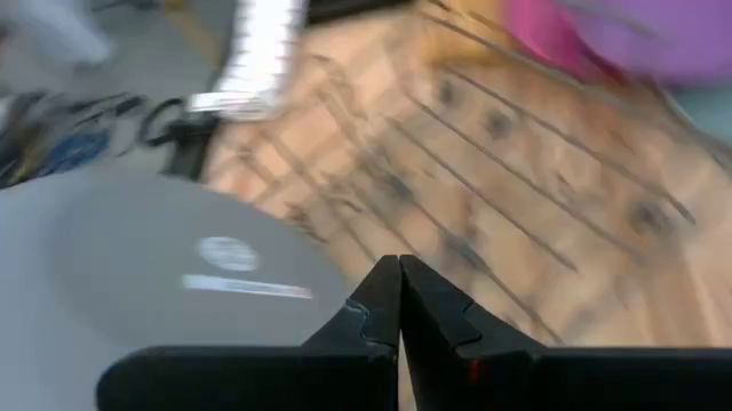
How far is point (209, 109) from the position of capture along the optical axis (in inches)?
21.97

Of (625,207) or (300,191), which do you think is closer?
(625,207)

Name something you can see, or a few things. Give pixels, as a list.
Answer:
- grey plate (160, 274)

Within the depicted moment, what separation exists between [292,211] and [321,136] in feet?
0.372

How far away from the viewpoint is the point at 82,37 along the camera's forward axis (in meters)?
2.547

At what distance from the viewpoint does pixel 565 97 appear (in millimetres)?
406

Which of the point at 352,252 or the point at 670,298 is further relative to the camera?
the point at 352,252

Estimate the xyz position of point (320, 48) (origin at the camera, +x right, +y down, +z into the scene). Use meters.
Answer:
(-0.076, -0.254, 0.581)

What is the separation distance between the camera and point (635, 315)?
291mm

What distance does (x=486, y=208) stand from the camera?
37.2cm

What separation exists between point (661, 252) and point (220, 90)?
580mm

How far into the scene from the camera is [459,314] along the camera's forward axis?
6.9 cm

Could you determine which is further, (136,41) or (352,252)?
(136,41)

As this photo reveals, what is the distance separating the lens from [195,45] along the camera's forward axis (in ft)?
7.990

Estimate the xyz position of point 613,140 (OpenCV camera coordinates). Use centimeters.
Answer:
(24.2, -6.8, 36.4)

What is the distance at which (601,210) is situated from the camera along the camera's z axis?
1.103 ft

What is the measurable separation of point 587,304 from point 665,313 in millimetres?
54

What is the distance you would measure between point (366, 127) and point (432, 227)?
171 millimetres
